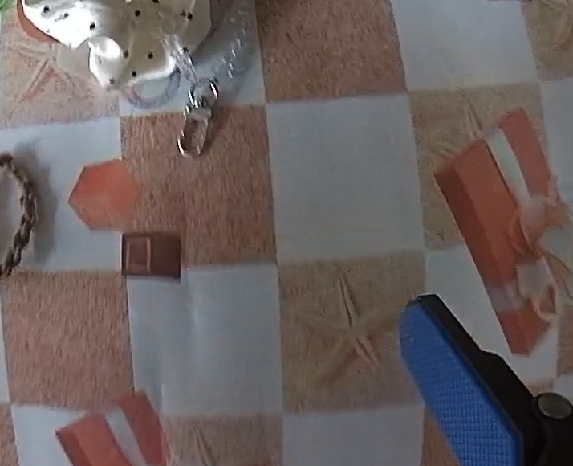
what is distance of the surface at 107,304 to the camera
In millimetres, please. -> 204
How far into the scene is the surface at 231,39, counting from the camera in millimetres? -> 204
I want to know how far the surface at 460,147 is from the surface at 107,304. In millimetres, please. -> 167
